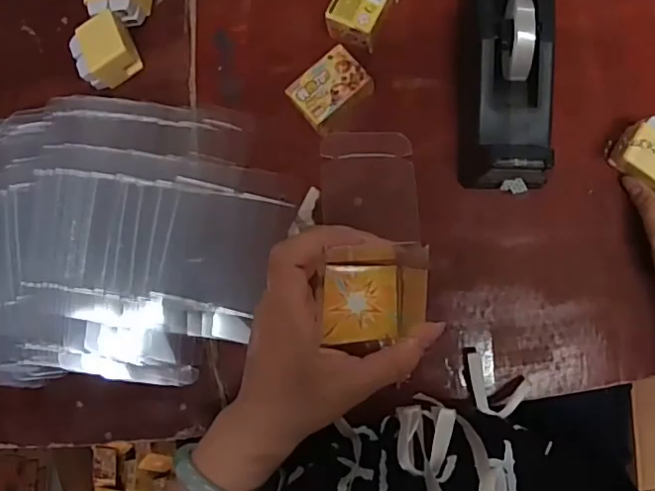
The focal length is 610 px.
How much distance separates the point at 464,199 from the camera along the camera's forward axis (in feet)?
1.424

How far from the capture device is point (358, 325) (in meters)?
0.345

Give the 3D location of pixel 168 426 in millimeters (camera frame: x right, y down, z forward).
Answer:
(-127, 136, 446)

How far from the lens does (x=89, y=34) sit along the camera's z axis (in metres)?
0.414

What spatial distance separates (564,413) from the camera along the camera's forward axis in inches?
17.06

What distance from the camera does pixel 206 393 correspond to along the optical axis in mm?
443

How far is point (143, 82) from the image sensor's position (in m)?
0.451

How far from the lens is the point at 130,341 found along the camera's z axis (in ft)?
1.401

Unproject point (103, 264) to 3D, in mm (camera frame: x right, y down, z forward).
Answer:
(-166, 12, 426)

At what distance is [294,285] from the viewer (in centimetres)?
30.8

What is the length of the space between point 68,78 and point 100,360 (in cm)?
22.4

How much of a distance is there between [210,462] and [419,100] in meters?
0.287

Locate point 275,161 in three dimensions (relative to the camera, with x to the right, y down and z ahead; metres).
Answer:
(-0.039, -0.061, 0.441)

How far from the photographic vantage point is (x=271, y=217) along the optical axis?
44.0cm
